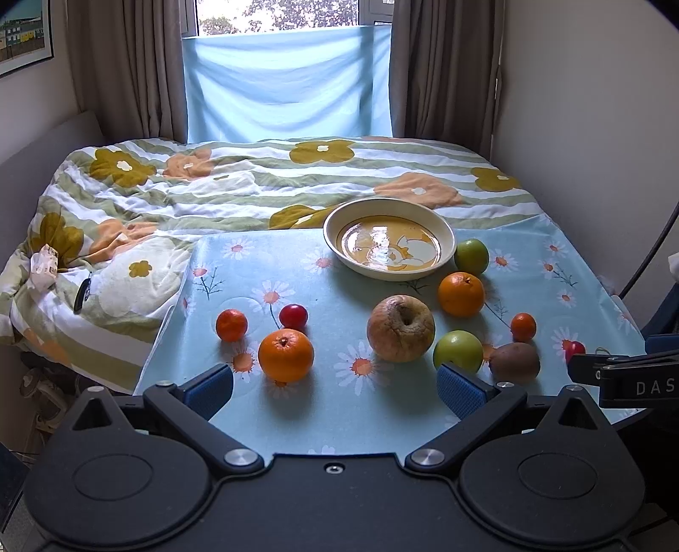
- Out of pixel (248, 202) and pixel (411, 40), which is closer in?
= pixel (248, 202)
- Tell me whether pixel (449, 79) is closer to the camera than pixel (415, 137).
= Yes
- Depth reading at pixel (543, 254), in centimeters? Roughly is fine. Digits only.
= 48
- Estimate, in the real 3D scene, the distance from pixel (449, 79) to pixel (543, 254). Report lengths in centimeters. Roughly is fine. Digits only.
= 128
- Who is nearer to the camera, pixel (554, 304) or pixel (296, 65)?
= pixel (554, 304)
